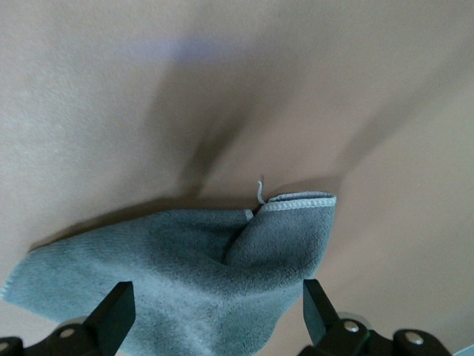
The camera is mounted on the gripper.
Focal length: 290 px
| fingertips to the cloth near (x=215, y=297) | 0.012 m |
